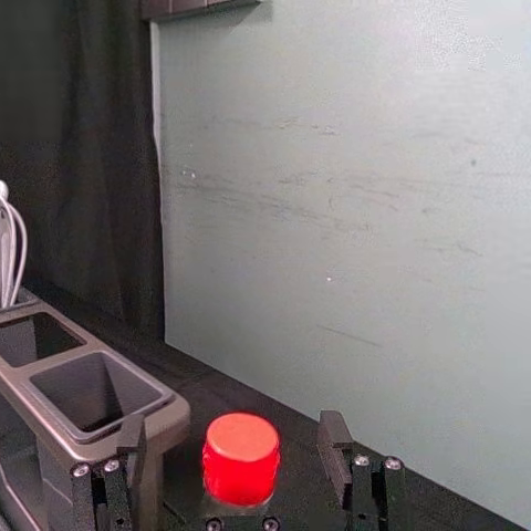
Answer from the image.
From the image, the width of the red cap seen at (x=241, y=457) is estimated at 3.3 centimetres.
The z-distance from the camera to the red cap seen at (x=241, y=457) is 17.1 centimetres.
